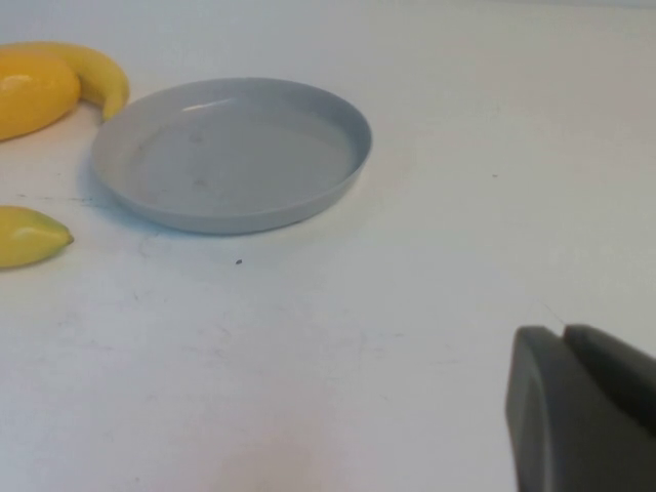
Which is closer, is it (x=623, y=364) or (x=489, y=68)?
(x=623, y=364)

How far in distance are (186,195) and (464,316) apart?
0.203 m

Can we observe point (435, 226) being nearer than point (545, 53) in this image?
Yes

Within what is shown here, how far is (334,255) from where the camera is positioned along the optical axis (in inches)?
14.89

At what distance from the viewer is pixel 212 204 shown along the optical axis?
1.357 feet

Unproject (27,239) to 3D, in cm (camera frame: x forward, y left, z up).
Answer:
(34.7, 16.5, 1.1)

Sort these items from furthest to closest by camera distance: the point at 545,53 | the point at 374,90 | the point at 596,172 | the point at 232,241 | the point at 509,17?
the point at 509,17
the point at 545,53
the point at 374,90
the point at 596,172
the point at 232,241

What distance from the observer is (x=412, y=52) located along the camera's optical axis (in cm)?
62.2

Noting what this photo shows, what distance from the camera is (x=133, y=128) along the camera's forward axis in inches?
18.60

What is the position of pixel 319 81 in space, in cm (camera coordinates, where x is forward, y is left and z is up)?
(56.9, 0.6, 16.2)

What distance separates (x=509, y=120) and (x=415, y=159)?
0.345ft

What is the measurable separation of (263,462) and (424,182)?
24.2 centimetres

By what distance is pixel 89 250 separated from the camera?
0.378 metres

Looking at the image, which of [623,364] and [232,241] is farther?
[232,241]

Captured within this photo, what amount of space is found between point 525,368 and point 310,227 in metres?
0.294

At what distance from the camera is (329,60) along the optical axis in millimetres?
604

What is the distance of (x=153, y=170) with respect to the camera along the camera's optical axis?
1.451 feet

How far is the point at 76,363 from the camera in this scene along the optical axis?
12.26 inches

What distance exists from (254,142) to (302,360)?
216 millimetres

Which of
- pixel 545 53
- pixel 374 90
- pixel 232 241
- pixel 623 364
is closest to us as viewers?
pixel 623 364

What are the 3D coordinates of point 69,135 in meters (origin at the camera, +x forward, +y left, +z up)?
(0.483, 0.198, 0.095)

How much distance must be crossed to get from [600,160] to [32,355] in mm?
402

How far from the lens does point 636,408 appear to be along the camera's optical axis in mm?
88
